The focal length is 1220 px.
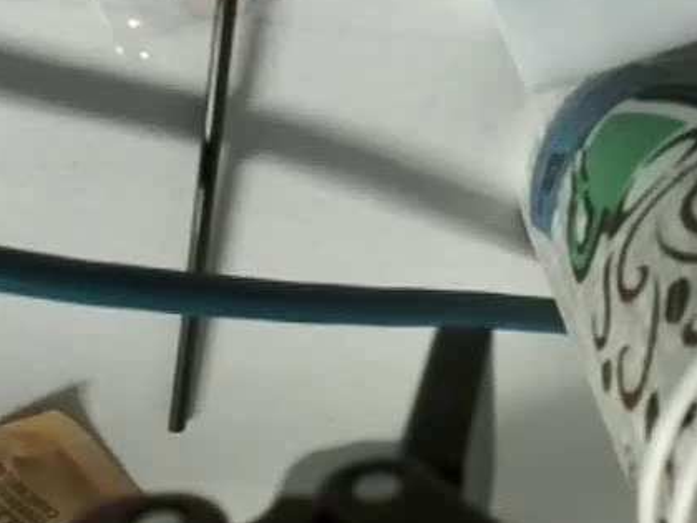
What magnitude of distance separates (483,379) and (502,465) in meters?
0.181

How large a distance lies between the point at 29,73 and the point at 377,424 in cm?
11.5

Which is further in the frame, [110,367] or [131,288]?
[110,367]

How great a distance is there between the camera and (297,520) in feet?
0.391

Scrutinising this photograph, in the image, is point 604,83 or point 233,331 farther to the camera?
point 233,331

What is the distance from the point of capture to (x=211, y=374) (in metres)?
0.286

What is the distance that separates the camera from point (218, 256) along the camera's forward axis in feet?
0.889

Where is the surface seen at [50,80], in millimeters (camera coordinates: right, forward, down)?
(-55, 246, -34)

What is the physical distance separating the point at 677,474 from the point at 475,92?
0.118 metres

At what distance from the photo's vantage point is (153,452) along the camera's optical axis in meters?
0.293

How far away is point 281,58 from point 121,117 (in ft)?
0.107

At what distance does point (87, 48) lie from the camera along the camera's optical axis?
0.244 meters

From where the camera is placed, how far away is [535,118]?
0.876 ft

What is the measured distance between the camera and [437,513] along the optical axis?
0.112 meters

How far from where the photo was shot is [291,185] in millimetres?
266

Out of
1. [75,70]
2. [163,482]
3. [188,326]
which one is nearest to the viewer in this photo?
[75,70]

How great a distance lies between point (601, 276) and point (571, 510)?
0.135 meters

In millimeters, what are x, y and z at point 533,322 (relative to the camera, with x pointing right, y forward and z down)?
(42, 275, 14)

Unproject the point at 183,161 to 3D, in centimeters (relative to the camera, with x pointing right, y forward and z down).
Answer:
(-3.2, 25.9, -2.0)

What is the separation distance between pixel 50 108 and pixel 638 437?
134mm

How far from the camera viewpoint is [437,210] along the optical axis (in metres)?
0.275

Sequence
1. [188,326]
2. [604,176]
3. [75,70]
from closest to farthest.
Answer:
1. [604,176]
2. [75,70]
3. [188,326]
